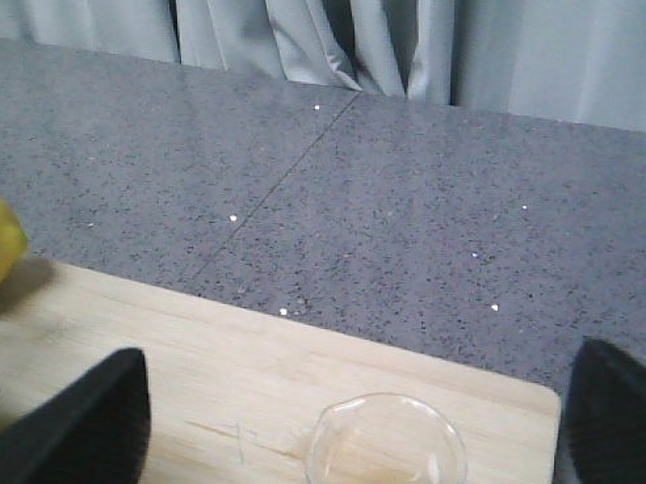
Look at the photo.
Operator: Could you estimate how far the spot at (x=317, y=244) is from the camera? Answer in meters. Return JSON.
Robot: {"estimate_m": 0.416}
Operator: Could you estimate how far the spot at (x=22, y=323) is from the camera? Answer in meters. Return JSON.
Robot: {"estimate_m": 0.342}
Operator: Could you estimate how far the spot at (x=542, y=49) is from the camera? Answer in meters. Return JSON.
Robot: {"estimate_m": 0.543}
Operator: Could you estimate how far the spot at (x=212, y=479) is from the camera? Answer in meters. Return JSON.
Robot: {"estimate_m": 0.265}
